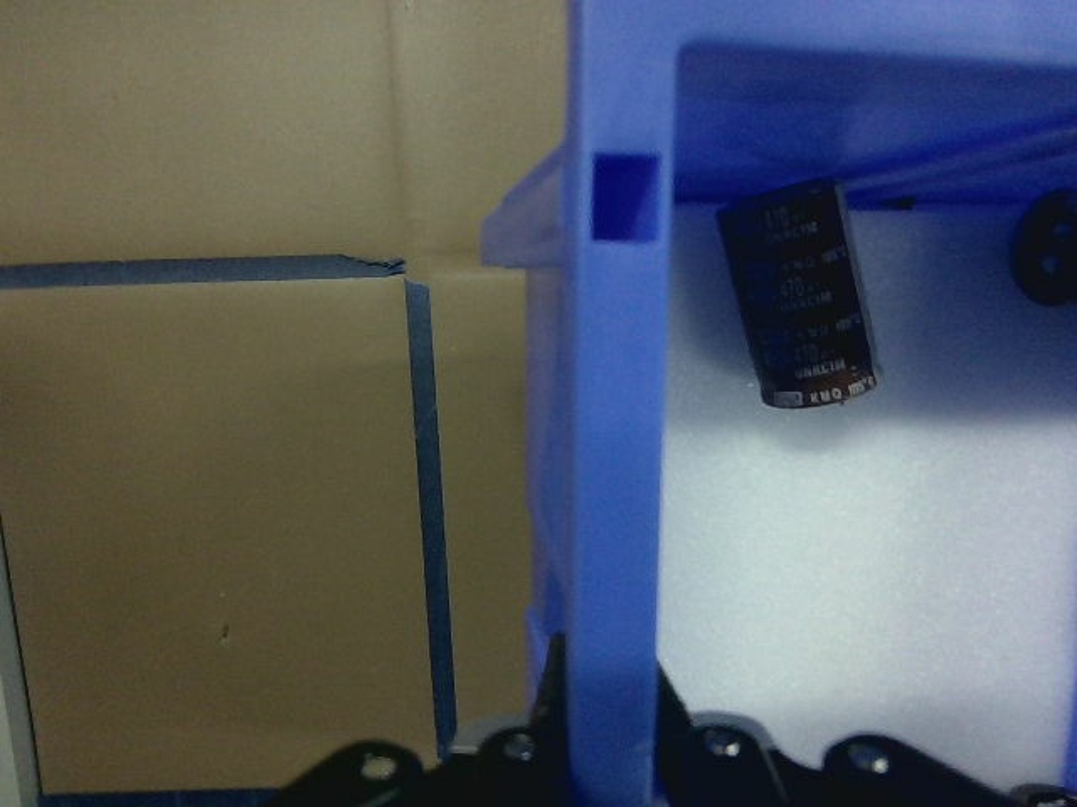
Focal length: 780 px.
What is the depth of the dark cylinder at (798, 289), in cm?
22.1
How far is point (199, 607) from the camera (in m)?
0.347
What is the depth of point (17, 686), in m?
0.351
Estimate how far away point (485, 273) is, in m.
0.325
